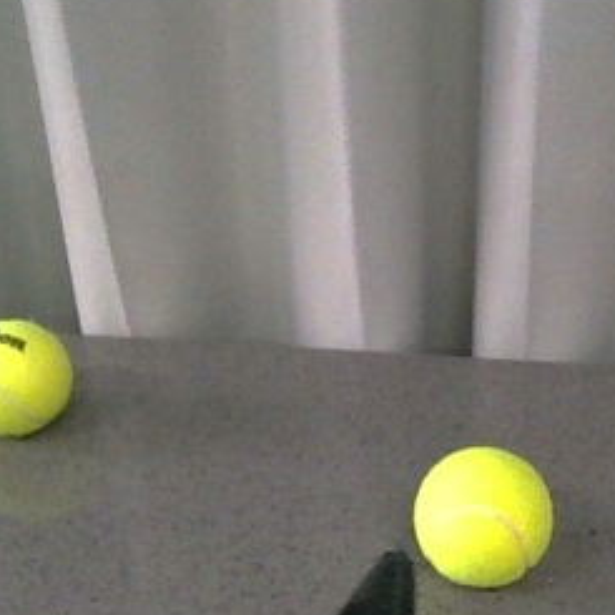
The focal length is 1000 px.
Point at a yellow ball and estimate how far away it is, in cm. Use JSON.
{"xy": [485, 513], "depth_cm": 46.7}
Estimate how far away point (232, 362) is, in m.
0.696
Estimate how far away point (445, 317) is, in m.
0.722
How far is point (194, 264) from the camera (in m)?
0.712
